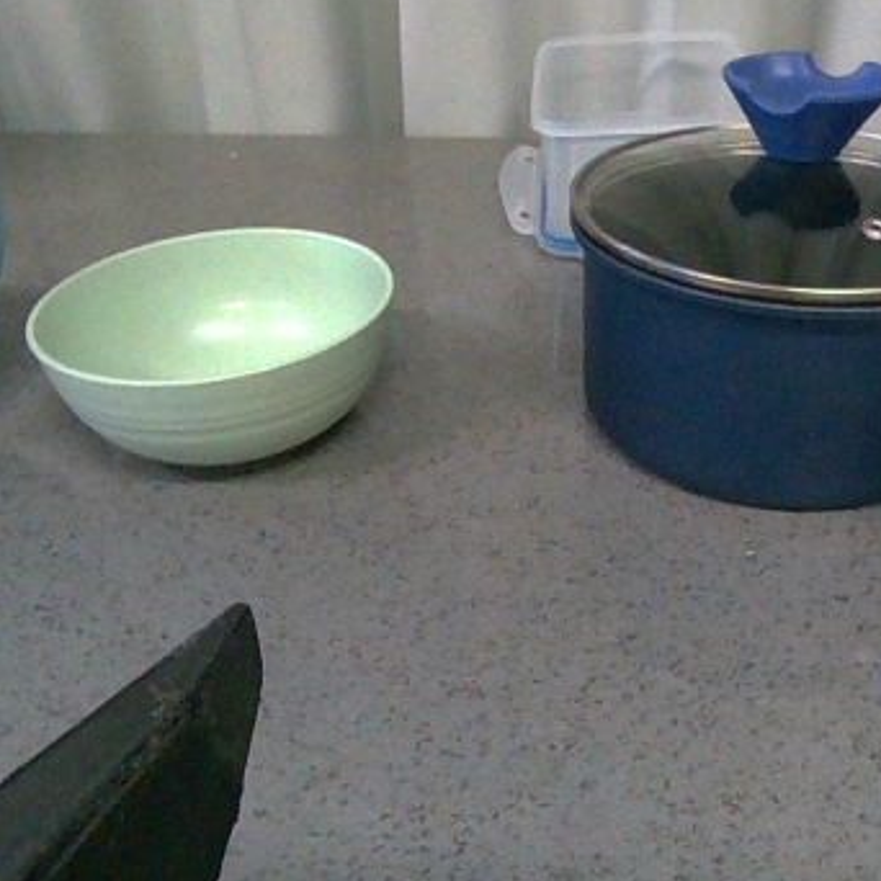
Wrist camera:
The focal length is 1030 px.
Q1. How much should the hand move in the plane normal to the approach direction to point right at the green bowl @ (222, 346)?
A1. You'd move 162 millimetres to the left and 131 millimetres down.

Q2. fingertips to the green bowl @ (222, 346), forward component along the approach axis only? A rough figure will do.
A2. Still 320 millimetres.

